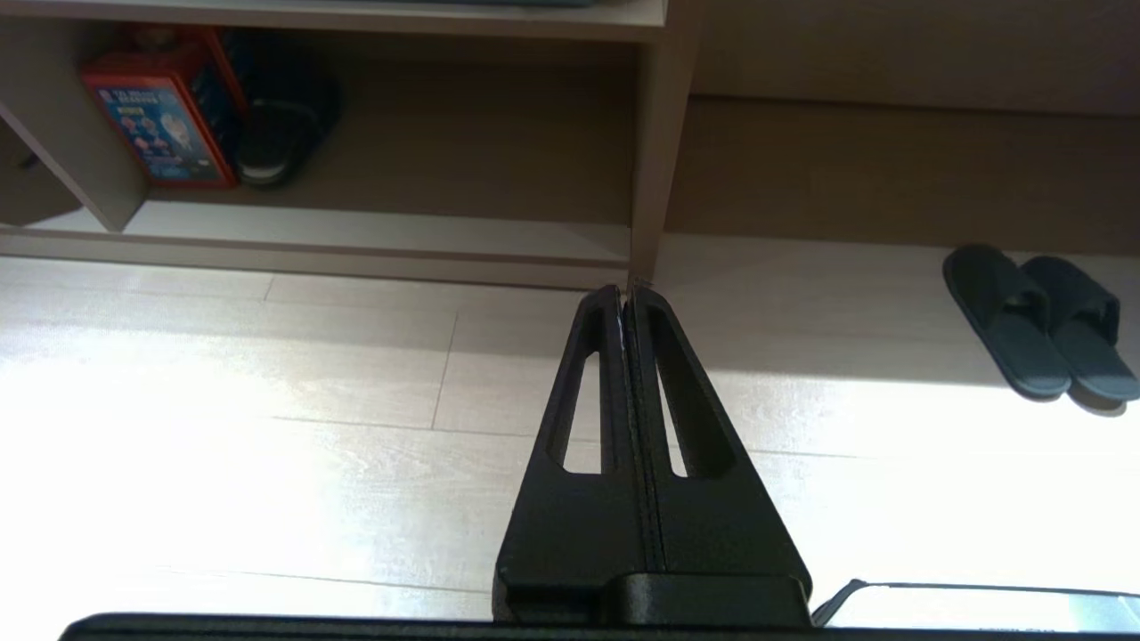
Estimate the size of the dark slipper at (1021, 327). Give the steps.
Real size ≈ 26.8 cm
Edges: (967, 245), (1063, 392)
Apparent size = √((1063 - 967)² + (392 - 245)²) = 176 px
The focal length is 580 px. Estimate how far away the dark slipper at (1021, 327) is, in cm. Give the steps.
Distance from the camera = focal length × real size / apparent size = 580 × 26.8 / 176 = 88.3 cm
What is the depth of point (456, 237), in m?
0.885
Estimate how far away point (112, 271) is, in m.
0.937
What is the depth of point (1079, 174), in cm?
107.7
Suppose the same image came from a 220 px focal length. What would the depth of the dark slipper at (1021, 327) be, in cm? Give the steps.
Distance from the camera = focal length × real size / apparent size = 220 × 26.8 / 176 = 33.5 cm
